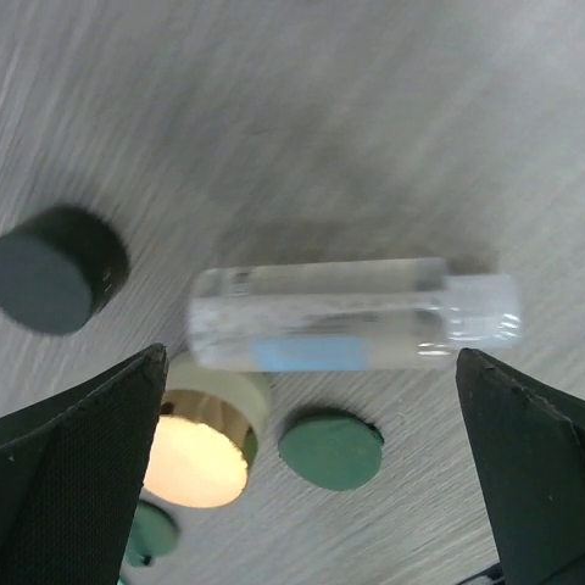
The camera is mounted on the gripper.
> Going left to right through the image, is the green disc at (330, 450) the first of the green disc at (330, 450) and the black cap at (51, 273) you would count?
Options: yes | no
no
> Would you need to add to the black cap at (51, 273)'s x-coordinate to reach the centre's x?
Options: no | yes
yes
